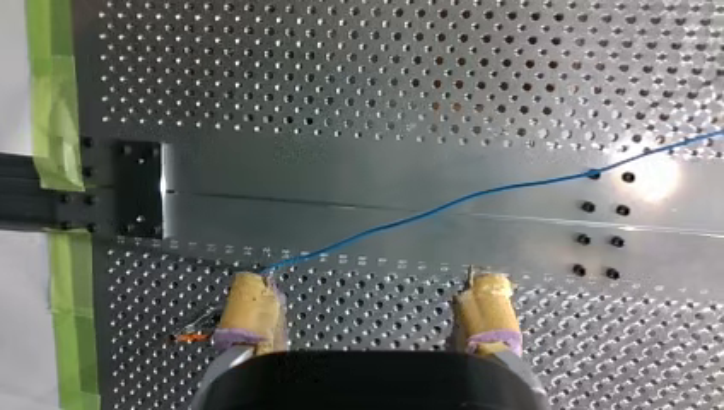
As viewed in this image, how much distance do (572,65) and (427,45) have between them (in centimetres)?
13.0

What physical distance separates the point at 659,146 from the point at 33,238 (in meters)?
0.638

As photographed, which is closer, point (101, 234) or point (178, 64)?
point (178, 64)

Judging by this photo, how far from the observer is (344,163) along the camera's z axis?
500 mm

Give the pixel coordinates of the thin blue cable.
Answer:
(444, 205)

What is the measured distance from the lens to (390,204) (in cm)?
50.1

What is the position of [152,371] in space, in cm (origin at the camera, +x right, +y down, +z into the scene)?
(-23.3, 16.8, 57.0)

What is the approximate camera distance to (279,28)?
1.585ft

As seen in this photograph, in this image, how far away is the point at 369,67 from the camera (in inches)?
18.84

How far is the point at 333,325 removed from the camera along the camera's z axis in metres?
0.532

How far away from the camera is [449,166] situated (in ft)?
1.595

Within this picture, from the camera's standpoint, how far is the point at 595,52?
0.451m

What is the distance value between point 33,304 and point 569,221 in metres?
0.578

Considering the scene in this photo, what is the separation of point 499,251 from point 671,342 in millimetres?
182

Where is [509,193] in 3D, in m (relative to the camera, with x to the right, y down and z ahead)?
(0.137, -0.024, 0.483)

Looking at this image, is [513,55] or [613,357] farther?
[613,357]

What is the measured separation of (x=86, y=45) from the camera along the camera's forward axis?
51.3cm

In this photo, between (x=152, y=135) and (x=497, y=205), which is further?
(x=152, y=135)
